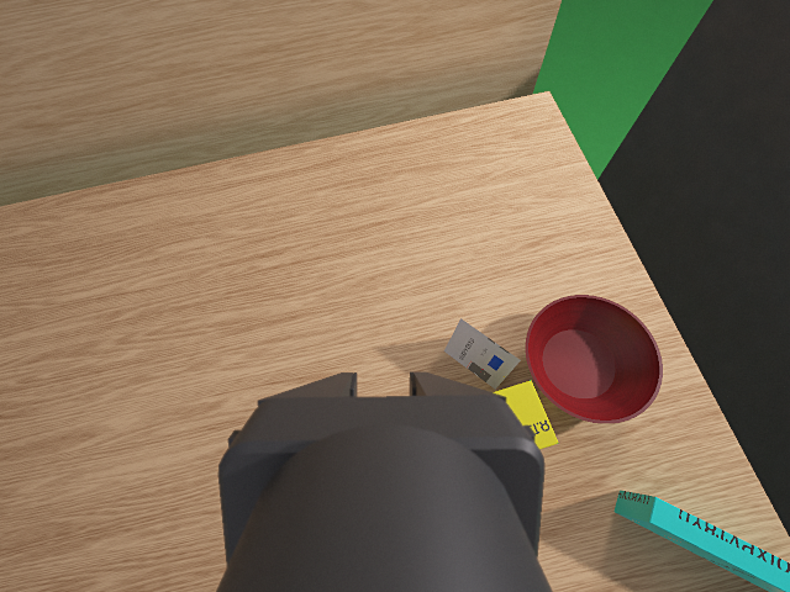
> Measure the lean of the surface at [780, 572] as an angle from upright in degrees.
90 deg
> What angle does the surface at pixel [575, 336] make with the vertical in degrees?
88 deg
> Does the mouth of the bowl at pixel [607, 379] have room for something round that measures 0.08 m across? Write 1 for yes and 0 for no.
1
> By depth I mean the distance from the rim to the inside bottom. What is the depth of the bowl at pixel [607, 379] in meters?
0.04 m
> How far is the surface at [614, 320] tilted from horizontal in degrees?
57 deg
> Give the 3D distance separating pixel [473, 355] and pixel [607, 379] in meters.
0.17 m
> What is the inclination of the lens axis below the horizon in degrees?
67 deg
